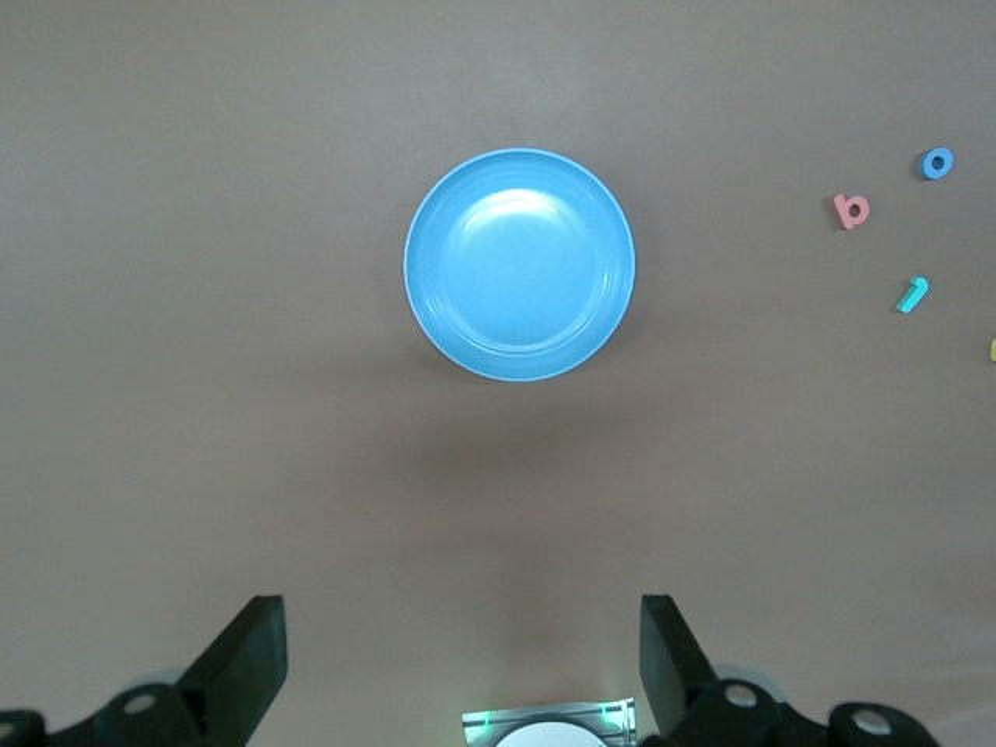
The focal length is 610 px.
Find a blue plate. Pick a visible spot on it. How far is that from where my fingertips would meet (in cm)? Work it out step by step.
Where the fingertips would meet: pixel (465, 608), depth ≈ 16.4 cm
Blue plate: pixel (520, 260), depth ≈ 53.1 cm
Ahead = object depth - fingertip depth = 53.1 - 16.4 = 36.7 cm
Right of the fingertips ≈ 2.6 cm
Down from the fingertips ≈ -16.7 cm
Total distance = √(ahead² + right² + down²) = √(36.7² + 2.6² + (-16.7)²) = 40.4 cm
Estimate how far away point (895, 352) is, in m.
0.563
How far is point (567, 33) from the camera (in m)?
0.486
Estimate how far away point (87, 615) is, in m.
0.630
